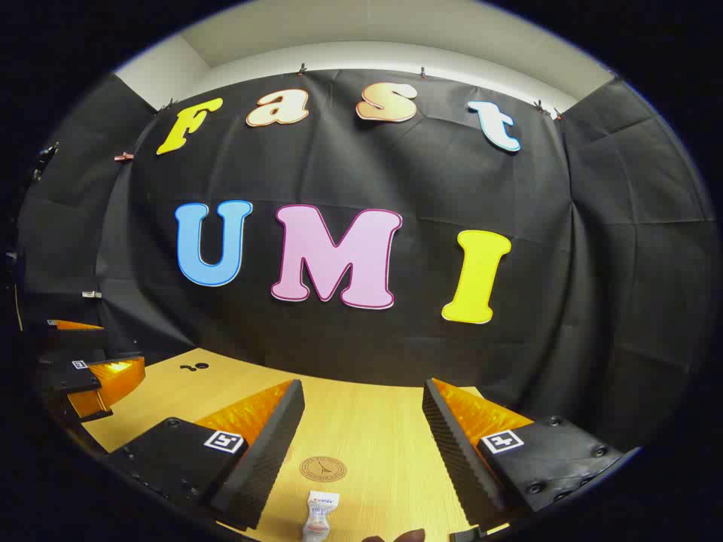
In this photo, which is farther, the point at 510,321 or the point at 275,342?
the point at 275,342

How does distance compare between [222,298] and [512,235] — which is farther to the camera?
[222,298]

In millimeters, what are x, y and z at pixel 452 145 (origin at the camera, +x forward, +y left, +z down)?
(604, -273, -434)

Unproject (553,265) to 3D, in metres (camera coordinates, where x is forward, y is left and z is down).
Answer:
(0.604, -0.623, -0.026)

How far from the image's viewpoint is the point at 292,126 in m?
0.617

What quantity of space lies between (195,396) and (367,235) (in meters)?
0.719

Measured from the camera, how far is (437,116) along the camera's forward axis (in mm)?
597

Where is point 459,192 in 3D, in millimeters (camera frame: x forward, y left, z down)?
(618, -280, -257)

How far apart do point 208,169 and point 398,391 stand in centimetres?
104.2

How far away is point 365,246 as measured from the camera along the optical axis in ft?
2.123

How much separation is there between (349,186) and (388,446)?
744mm

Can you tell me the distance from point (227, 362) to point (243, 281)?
1.233 ft

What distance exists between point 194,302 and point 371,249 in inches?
26.10

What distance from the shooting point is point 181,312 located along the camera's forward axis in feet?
2.360

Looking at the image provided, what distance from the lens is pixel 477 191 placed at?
613 millimetres

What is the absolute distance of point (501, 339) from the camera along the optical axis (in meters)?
0.638

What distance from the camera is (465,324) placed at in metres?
0.649

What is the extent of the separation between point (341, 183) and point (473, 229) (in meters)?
0.398

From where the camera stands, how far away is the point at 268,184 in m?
0.645

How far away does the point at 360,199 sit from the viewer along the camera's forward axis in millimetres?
635
